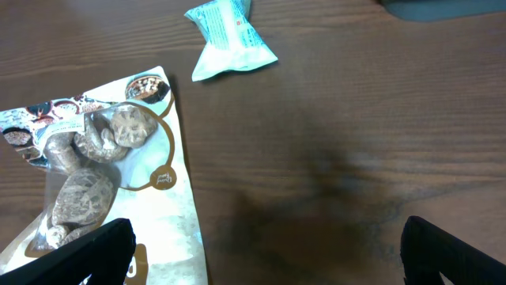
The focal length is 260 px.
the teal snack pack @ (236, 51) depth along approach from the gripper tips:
20cm
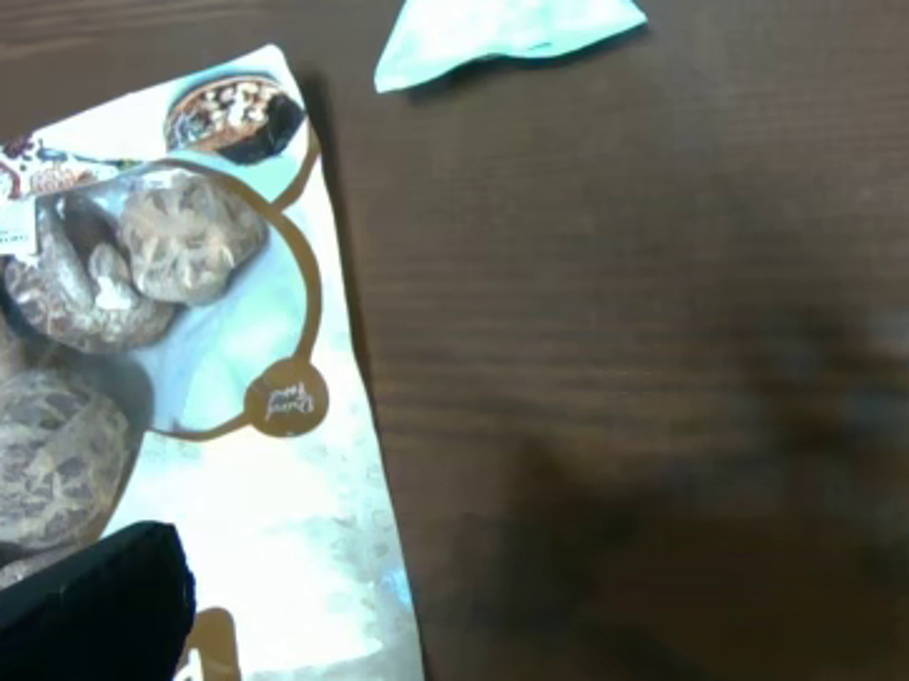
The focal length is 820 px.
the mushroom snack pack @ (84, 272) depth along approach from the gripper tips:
13cm
